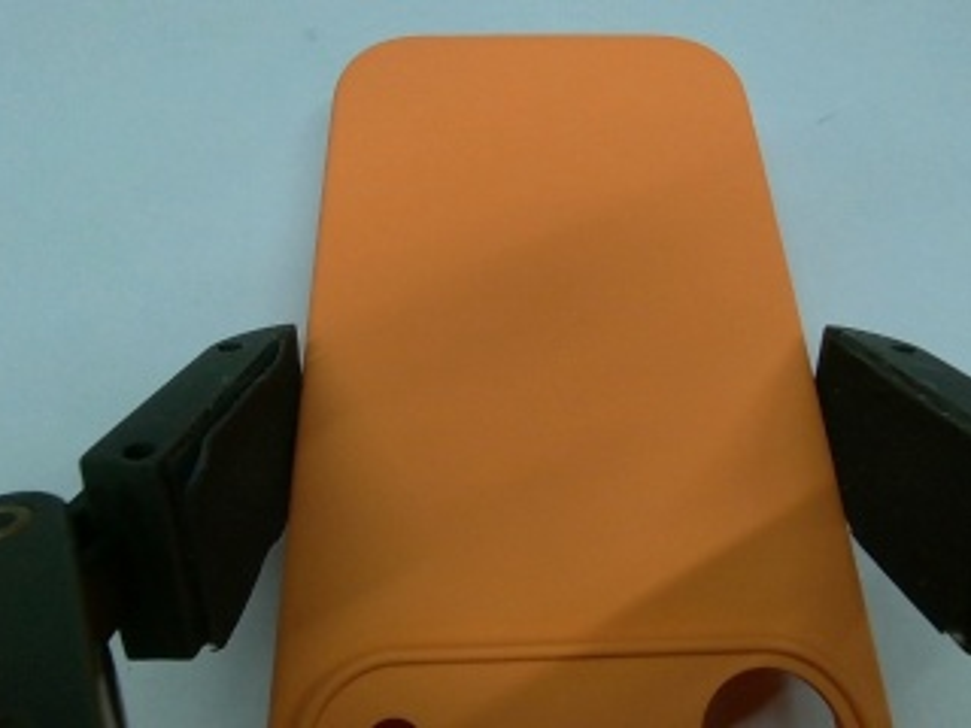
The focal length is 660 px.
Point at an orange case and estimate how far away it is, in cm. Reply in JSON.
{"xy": [571, 547], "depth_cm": 8.0}
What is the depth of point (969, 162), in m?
0.136
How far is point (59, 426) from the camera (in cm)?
10.7
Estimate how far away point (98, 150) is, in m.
0.128
